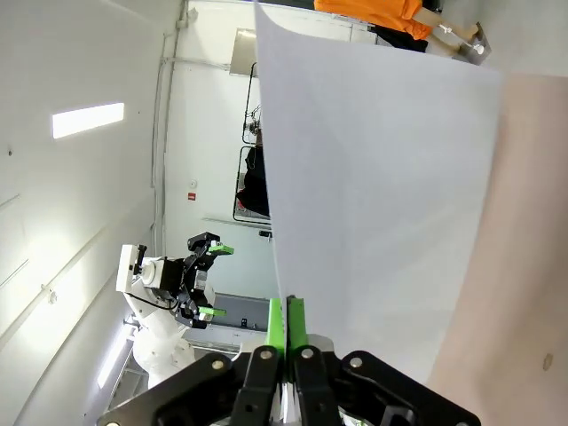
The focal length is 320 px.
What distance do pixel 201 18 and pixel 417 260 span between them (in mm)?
4377

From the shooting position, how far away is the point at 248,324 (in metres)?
5.22

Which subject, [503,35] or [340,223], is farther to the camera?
[503,35]

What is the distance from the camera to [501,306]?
0.28 metres

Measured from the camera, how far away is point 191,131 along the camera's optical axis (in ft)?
13.37

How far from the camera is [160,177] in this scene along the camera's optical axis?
13.947 feet

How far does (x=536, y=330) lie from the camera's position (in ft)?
0.71

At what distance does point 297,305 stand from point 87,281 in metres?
3.08

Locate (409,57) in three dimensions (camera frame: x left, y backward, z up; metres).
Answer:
(-0.072, -0.159, 0.094)

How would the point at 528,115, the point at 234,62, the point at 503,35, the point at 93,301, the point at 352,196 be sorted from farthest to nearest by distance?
the point at 234,62
the point at 93,301
the point at 503,35
the point at 528,115
the point at 352,196

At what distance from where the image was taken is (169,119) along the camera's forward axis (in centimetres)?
401.9

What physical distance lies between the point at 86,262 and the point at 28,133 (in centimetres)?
135.9

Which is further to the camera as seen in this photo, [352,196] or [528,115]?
[528,115]

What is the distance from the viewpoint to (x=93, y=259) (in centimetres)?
266.5

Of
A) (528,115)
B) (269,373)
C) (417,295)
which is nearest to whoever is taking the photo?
(269,373)

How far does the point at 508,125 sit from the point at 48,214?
2.59 meters

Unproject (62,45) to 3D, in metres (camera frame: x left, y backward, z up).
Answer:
(1.608, -1.665, 1.257)

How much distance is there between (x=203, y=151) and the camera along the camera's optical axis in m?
4.18

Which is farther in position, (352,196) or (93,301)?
(93,301)

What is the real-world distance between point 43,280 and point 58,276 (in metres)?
0.20

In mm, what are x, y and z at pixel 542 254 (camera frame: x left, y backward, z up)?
(-240, -229, -32)

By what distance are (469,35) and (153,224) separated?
4269 mm

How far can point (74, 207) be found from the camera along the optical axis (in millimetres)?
2292
